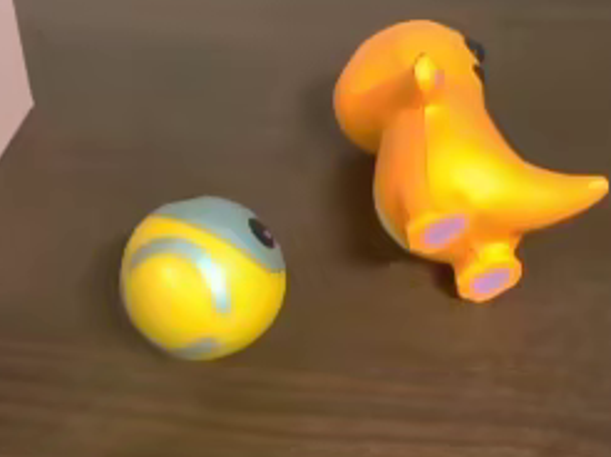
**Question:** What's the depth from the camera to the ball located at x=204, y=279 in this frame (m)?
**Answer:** 0.277 meters.

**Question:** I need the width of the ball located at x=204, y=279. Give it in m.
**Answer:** 0.059 meters.

